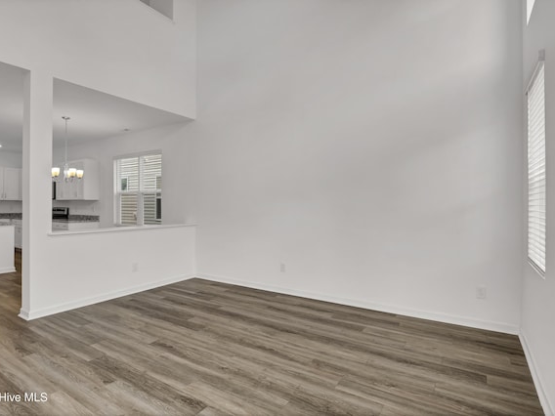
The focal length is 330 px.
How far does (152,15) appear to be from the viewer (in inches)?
185

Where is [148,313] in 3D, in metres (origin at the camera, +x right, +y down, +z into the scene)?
(-1.40, 1.15, 3.59)

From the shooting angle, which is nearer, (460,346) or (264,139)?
(460,346)

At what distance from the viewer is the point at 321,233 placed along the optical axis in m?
4.16

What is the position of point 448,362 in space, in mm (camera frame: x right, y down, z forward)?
(1286, 1170, 2541)

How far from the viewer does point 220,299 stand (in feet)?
13.7

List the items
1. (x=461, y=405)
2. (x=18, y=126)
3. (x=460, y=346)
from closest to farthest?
(x=461, y=405), (x=460, y=346), (x=18, y=126)

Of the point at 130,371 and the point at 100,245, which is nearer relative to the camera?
the point at 130,371

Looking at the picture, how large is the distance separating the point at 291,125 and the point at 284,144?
26 cm

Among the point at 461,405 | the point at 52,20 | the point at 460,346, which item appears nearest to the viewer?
the point at 461,405

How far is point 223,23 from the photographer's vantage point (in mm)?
5098

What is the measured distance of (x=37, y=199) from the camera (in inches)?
135

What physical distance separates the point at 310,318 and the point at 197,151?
10.5 feet

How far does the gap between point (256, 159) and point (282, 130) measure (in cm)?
56

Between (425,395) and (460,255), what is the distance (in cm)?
169

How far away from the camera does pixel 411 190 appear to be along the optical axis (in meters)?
3.59

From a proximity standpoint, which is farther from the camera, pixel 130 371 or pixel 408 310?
pixel 408 310

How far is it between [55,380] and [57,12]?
12.2 ft

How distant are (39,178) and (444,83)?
429 centimetres

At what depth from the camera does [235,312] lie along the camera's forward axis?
3657 mm

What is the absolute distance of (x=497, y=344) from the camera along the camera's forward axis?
2.89m

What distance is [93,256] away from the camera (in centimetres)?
399

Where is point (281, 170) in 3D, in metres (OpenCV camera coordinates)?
(0.06, -0.50, 4.48)
